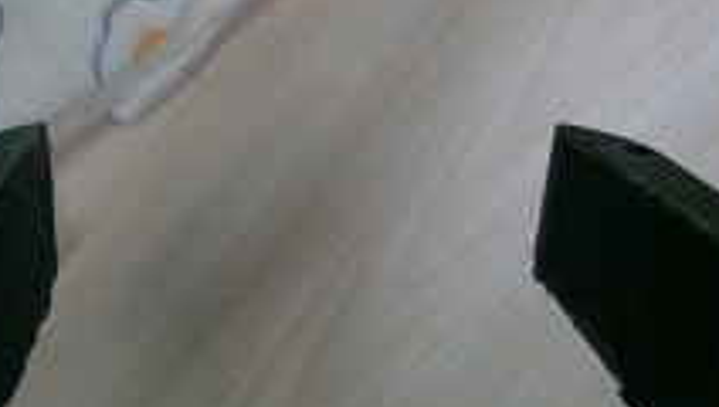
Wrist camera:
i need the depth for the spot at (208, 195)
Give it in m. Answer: roughly 0.172 m
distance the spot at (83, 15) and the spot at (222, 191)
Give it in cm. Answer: roughly 5.3 cm
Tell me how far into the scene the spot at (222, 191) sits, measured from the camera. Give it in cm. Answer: roughly 17.2 cm
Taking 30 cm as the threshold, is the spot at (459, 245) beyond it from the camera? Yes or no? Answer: no
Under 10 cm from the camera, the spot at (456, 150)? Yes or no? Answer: no
